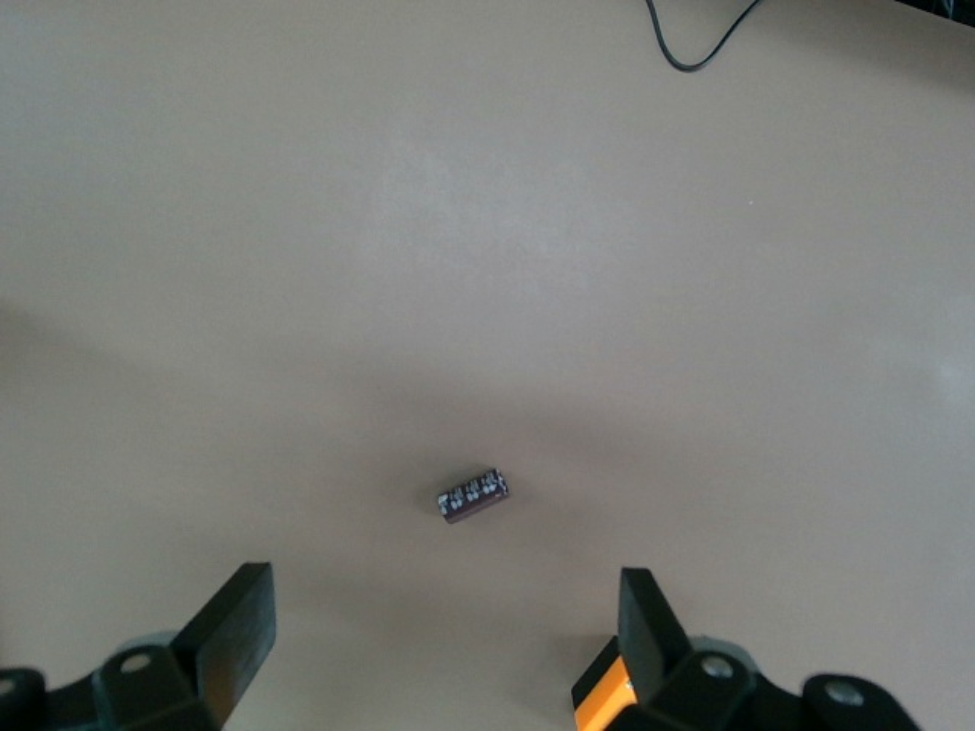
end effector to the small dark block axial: 37.0 cm
